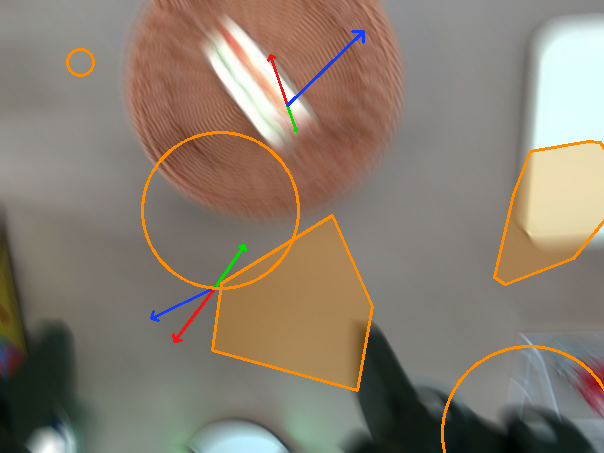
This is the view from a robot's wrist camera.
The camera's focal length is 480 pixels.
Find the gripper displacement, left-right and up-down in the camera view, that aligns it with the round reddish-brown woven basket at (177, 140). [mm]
Left: 74 millimetres; up: 29 millimetres
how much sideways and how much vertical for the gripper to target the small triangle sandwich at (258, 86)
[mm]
Right: 20 millimetres; up: 90 millimetres
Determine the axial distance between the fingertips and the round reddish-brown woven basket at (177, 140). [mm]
Around 416 millimetres
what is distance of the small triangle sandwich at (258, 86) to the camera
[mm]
Around 470 millimetres
